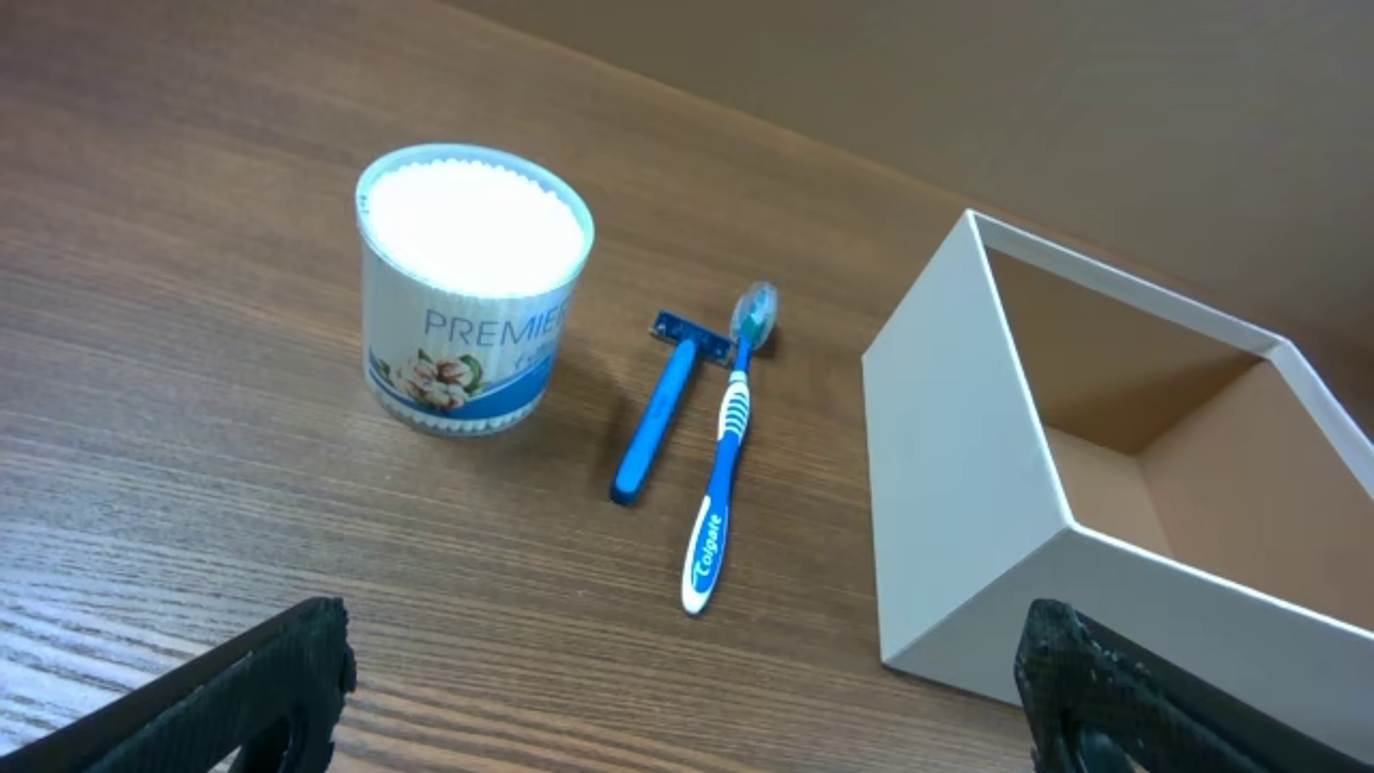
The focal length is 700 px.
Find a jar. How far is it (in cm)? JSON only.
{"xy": [475, 290], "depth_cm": 22.2}
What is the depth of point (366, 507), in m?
0.242
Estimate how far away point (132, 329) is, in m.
0.258
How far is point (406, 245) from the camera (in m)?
0.222
